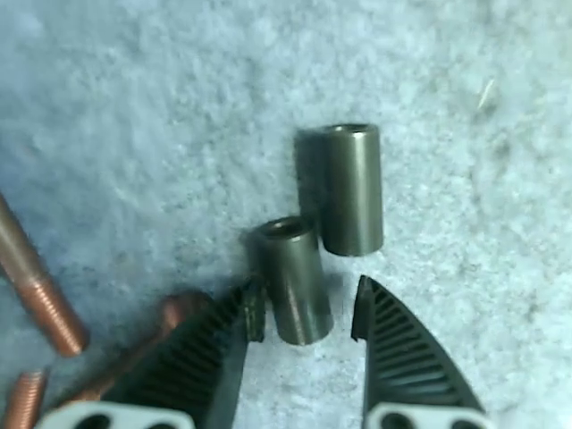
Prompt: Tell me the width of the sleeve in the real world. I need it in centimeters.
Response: ~1.7 cm.

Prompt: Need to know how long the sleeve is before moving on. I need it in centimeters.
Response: ~3.8 cm.

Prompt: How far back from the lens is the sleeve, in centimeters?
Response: ~11.2 cm.

